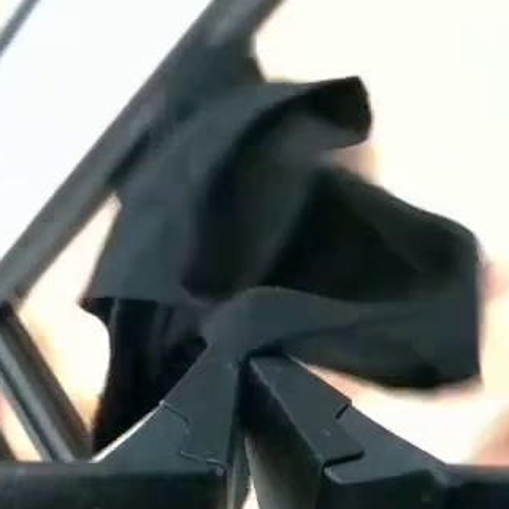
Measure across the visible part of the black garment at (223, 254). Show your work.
Real size ≈ 13.2 cm
Edges: (94, 278), (438, 215)
Apparent size = sqrt((438 - 94)^2 + (278 - 215)^2) = 350 px
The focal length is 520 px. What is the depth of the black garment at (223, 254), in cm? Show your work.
Distance = focal length * real size / apparent size = 520 * 13.2 / 350 = 19.6 cm
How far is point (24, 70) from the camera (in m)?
0.286
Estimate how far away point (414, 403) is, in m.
0.199
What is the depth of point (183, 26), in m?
0.239
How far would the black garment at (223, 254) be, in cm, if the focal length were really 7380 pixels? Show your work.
Distance = focal length * real size / apparent size = 7380 * 13.2 / 350 = 278.3 cm
